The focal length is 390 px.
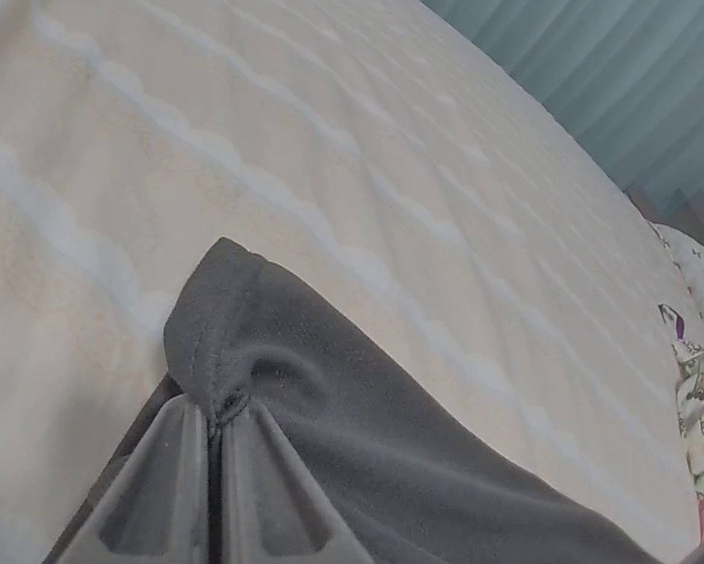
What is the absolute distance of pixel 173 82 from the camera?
15.9cm

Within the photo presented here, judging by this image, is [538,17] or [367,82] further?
[538,17]

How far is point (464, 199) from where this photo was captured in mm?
295

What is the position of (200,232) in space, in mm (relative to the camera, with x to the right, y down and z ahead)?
(-53, -17, 132)

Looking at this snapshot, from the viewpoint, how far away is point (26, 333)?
7.9 cm

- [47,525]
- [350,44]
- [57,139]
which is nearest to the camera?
[47,525]

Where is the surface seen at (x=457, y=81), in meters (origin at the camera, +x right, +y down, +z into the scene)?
(0.162, -0.267, 0.520)

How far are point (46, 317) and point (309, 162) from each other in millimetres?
144

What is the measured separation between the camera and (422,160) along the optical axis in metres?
0.283

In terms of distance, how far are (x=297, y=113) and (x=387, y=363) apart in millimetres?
146

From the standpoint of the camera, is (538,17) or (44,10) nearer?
(44,10)

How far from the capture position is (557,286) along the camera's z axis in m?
0.335

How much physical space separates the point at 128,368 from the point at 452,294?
16.7cm

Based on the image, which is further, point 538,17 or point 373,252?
point 538,17

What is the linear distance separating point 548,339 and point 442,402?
0.136 meters

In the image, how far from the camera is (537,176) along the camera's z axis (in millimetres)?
496

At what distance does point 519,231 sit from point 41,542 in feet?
1.163

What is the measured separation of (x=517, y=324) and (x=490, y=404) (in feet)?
0.238

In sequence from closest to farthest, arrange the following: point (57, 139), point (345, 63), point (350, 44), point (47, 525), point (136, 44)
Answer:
point (47, 525), point (57, 139), point (136, 44), point (345, 63), point (350, 44)

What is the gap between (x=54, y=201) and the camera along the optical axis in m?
0.098

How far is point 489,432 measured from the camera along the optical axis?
0.610ft

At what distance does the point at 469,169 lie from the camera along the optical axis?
33.7cm

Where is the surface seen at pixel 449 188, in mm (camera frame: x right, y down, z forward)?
(72, -64, 288)
